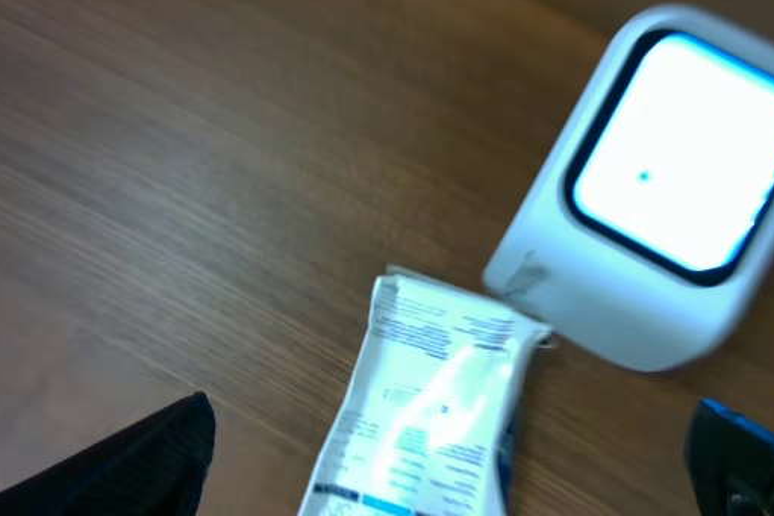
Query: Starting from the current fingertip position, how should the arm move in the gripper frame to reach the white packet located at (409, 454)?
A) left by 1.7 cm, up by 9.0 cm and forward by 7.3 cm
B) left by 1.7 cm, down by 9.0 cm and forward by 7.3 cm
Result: B
